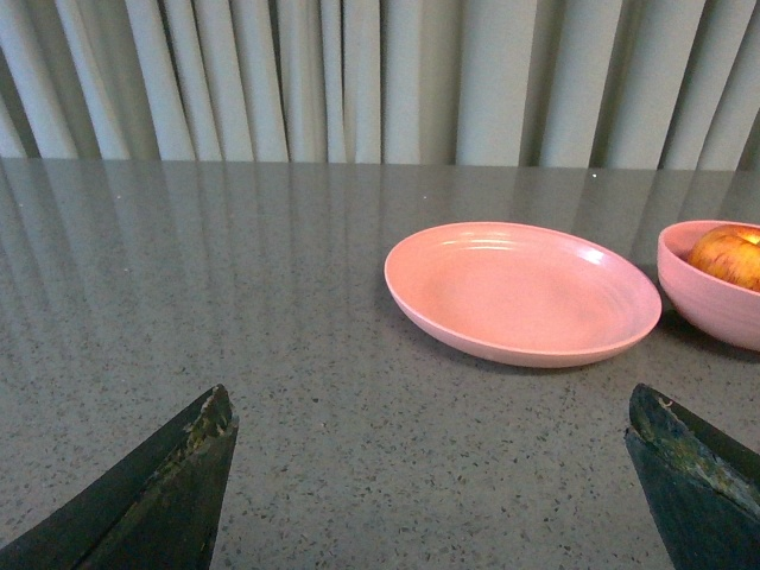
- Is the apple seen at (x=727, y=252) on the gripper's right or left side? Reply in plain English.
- Relative to the end effector, the apple seen at (x=727, y=252) falls on the right.
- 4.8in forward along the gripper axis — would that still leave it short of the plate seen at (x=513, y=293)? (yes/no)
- yes
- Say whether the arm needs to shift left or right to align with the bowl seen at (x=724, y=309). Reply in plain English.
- The bowl seen at (x=724, y=309) lies to the gripper's right.
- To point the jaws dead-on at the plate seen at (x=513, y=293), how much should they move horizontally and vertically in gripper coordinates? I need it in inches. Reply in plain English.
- In the gripper frame, pointing the fingers straight at the plate seen at (x=513, y=293) calls for a shift of 4in to the right and 5in down.
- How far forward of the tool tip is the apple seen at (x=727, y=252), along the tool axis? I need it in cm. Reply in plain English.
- The gripper's remaining advance to be level with the apple seen at (x=727, y=252) is 21cm.
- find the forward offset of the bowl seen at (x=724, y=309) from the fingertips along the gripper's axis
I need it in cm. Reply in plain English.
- Projected onto the approach axis, the distance from the fingertips to the bowl seen at (x=724, y=309) comes to 16cm.
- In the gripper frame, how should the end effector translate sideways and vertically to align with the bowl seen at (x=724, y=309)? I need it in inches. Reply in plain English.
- The alignment correction needed for the bowl seen at (x=724, y=309) in the gripper's frame is 8in to the right and 3in down.
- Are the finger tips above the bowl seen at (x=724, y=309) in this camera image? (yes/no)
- No.
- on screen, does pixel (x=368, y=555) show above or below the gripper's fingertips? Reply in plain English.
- Pixel (x=368, y=555) appears below the gripper's fingertips in the image.
